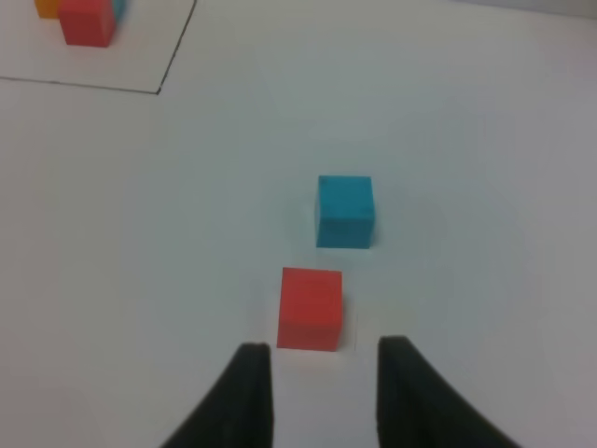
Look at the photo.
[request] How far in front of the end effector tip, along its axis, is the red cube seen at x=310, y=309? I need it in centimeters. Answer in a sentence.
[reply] In the pointing direction, the distance still to close between the jaws and the red cube seen at x=310, y=309 is 21.3 cm.
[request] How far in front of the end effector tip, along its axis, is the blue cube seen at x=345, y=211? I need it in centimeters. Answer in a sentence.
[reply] In the pointing direction, the distance still to close between the jaws and the blue cube seen at x=345, y=211 is 28.2 cm.
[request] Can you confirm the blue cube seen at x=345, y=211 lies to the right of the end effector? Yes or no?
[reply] Yes.
